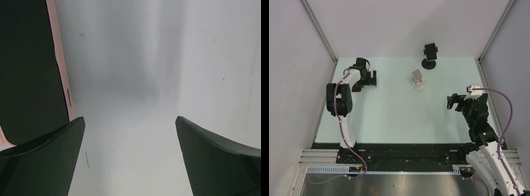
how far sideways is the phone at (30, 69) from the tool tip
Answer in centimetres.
For the fingers to line up with the phone at (30, 69), the hand should shift 8.9 centimetres to the left.
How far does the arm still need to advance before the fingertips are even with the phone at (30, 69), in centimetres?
The phone at (30, 69) lies ahead of the gripper tips, along the gripper axis, by 3.0 centimetres.
